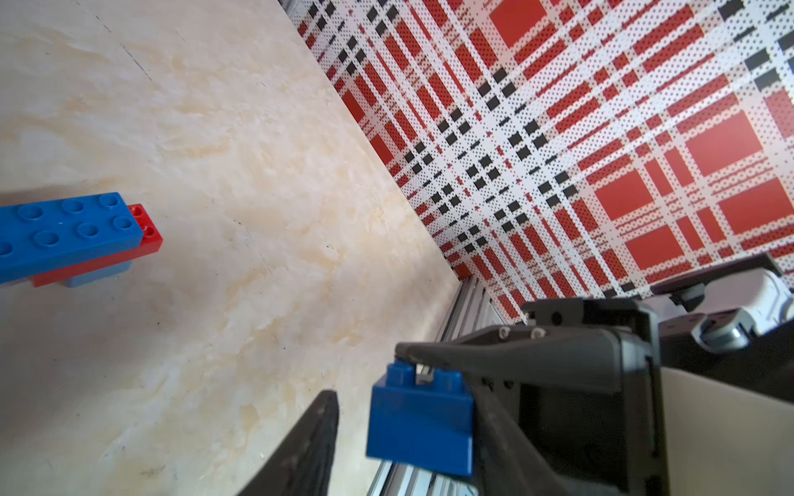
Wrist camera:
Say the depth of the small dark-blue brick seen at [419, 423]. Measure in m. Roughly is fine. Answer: Approximately 0.09 m
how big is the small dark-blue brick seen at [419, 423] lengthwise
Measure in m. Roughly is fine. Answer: Approximately 0.03 m
